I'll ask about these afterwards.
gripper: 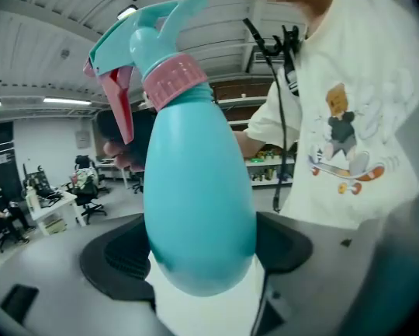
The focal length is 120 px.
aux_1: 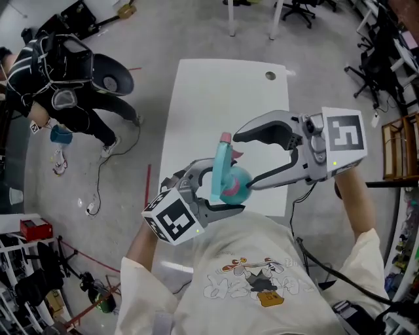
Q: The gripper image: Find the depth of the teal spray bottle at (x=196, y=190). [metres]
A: ~0.05 m
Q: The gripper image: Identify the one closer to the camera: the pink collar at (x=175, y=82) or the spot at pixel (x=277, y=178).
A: the pink collar at (x=175, y=82)
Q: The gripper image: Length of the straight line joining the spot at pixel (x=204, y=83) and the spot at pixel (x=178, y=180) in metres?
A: ~0.05 m
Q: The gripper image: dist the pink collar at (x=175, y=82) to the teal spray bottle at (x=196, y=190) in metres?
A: ~0.06 m
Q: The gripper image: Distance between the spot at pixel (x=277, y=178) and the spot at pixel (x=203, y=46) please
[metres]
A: ~3.30 m
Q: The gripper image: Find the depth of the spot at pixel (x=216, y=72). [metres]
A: ~2.52 m
